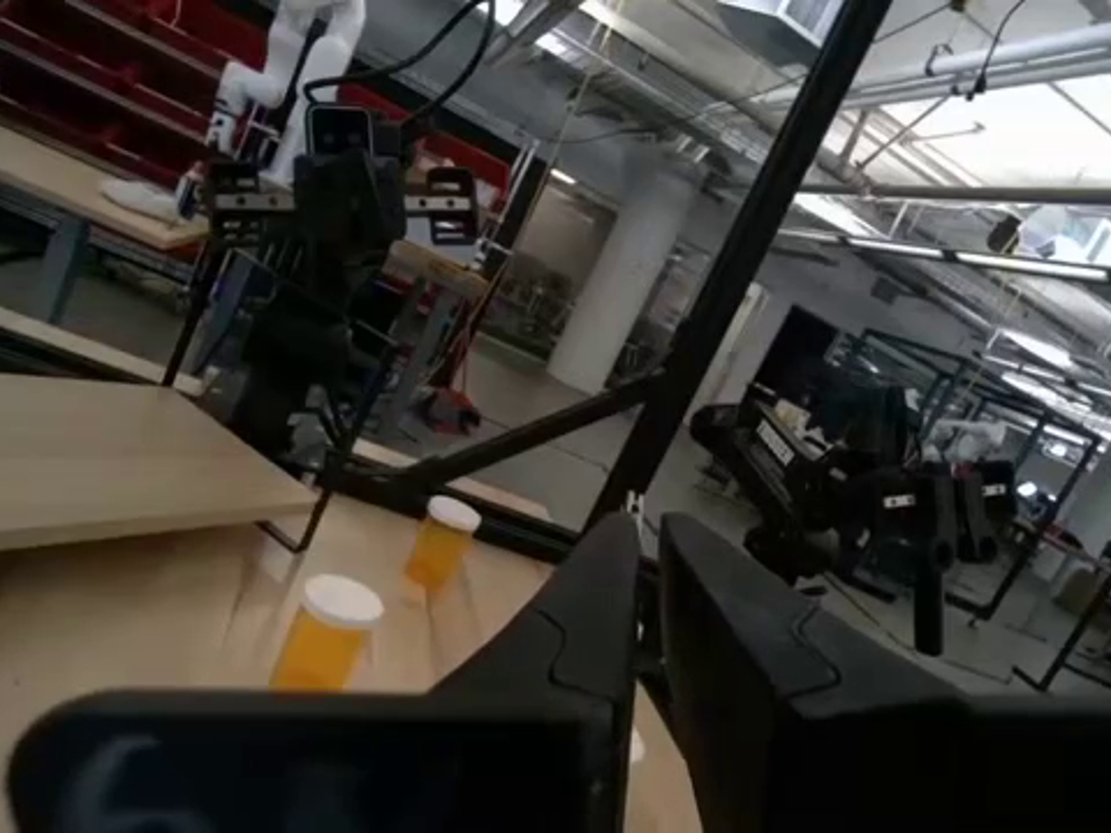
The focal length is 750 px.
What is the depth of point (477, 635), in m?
0.592
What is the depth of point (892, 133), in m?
4.784
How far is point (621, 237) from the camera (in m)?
5.228
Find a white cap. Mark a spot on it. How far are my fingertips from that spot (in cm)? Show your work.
Where the fingertips would meet: at (657, 554), depth ≈ 11.0 cm
White cap: at (339, 600), depth ≈ 41.5 cm
Ahead = object depth - fingertip depth = 41.5 - 11.0 = 30.5 cm
Right of the fingertips ≈ -14.8 cm
Down from the fingertips ≈ 7.9 cm
Distance = sqrt(ahead^2 + right^2 + down^2) = sqrt(30.5^2 + (-14.8)^2 + 7.9^2) = 34.8 cm
